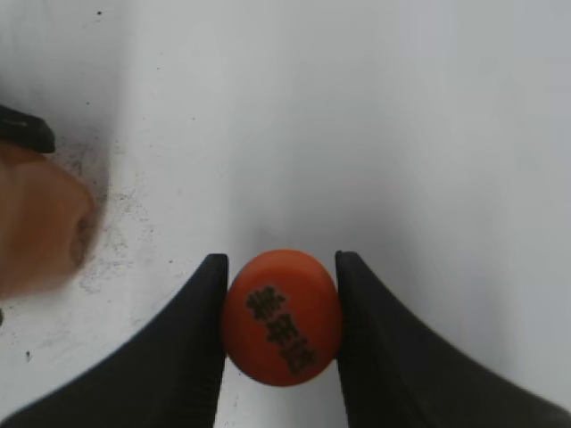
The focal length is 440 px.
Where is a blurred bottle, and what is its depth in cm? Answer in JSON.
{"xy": [36, 224], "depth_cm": 14.4}
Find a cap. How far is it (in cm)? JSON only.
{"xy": [283, 316], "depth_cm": 9.8}
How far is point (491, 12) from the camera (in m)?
0.192
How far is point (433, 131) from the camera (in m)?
0.183
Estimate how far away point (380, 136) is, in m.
0.184
